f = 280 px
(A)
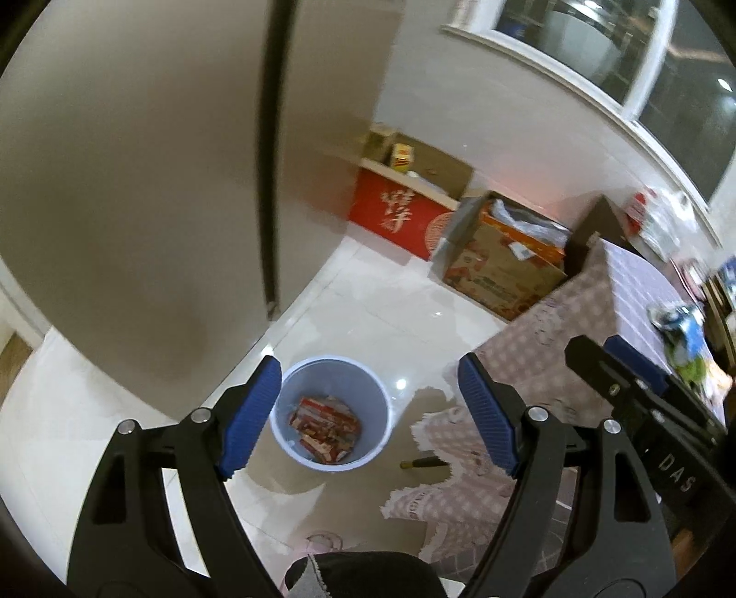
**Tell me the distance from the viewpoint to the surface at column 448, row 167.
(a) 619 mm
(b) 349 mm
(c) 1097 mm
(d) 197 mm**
c

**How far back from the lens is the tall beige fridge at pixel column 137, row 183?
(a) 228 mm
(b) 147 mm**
a

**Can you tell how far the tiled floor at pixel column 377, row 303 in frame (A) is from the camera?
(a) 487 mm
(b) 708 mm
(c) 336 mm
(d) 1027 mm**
d

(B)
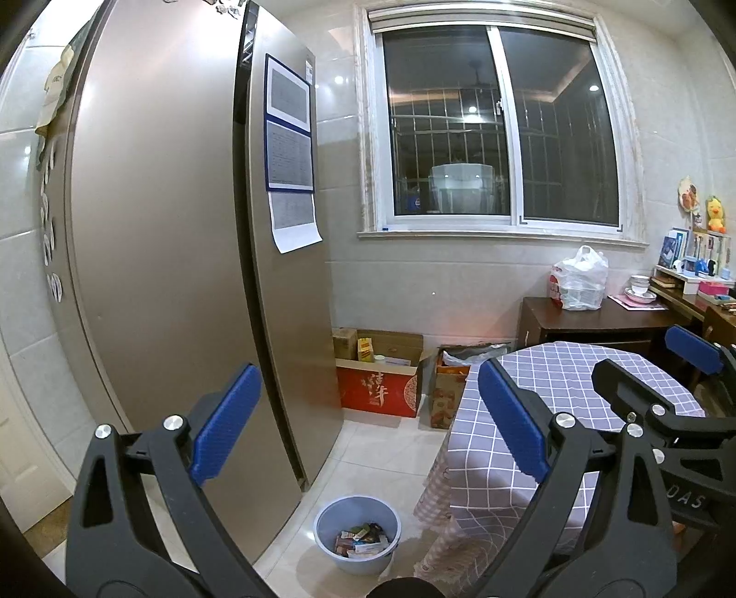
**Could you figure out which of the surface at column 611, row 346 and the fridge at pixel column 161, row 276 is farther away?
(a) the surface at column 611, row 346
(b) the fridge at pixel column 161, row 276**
a

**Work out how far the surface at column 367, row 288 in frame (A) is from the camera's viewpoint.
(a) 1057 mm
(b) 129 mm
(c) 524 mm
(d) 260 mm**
a

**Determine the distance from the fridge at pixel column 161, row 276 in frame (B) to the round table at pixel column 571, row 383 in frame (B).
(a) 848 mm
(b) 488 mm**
a

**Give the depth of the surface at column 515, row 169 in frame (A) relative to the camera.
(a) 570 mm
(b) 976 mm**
b

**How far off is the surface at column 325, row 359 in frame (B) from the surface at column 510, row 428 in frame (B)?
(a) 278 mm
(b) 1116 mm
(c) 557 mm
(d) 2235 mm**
b

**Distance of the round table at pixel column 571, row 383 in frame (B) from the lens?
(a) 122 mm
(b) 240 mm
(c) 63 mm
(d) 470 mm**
d

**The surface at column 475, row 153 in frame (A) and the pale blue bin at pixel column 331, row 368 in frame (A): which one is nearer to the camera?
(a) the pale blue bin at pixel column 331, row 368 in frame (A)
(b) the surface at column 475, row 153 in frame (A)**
a

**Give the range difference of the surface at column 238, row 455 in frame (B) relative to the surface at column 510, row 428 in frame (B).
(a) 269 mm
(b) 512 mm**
b

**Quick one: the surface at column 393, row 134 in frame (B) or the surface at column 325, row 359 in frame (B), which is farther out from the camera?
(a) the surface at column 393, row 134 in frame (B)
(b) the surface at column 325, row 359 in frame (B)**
a

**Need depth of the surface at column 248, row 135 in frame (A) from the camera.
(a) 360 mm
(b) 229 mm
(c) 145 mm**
a

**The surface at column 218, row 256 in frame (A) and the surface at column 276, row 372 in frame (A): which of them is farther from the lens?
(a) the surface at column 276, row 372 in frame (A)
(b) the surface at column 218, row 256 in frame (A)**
b

